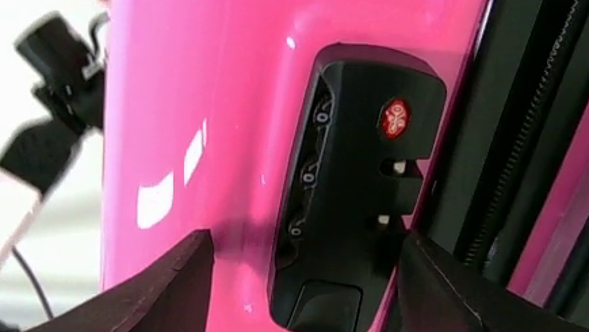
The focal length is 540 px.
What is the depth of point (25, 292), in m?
0.784
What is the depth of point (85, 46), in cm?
54.5
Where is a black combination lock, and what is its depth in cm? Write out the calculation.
Pixel: (344, 195)
Opposite edges: (291, 177), (412, 210)
Size in the image = √((412 − 291)² + (210 − 177)²) = 125 px
True size ≈ 3.1 cm
Distance from the camera = focal length × true size / size in the image = 540 × 3.1 / 125 = 13.4 cm
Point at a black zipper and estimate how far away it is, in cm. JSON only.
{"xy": [568, 31], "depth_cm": 12.6}
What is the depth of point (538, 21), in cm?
12.7
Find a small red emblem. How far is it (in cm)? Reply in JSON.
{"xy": [397, 115], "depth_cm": 12.4}
